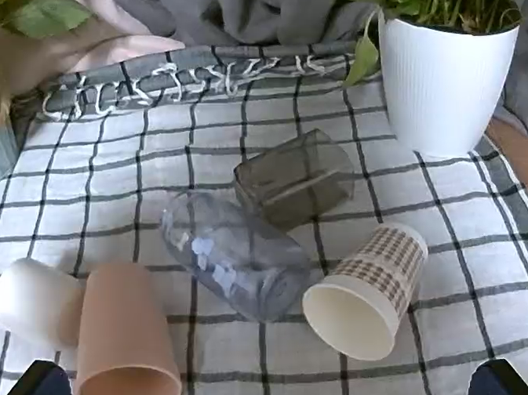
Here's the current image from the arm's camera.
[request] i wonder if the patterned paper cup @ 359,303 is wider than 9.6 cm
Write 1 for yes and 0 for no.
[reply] 0
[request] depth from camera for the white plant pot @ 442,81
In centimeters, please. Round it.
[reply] 40 cm
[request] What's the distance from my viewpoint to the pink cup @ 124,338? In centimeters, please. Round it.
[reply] 30 cm
